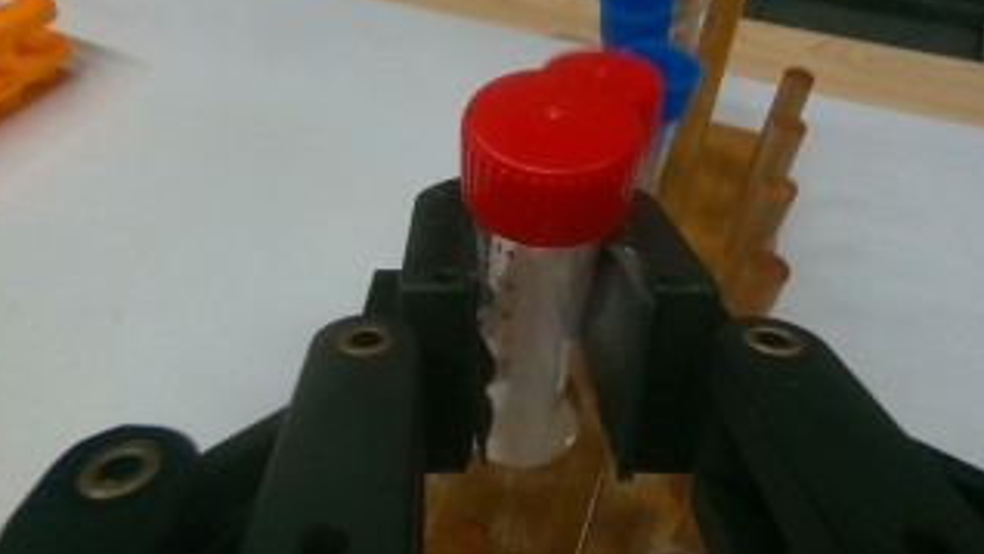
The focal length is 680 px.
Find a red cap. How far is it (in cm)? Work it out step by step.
Location: (552, 137)
Opposite edges: (463, 141), (632, 179)
Size in pixels = sqrt((632 - 463)^2 + (179 - 141)^2) = 173 px
Actual size ≈ 2.0 cm
Depth = focal length * actual size / size in pixels = 680 * 2.0 / 173 = 7.9 cm
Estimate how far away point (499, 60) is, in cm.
35.9
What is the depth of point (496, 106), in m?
0.084
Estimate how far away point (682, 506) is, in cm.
17.5
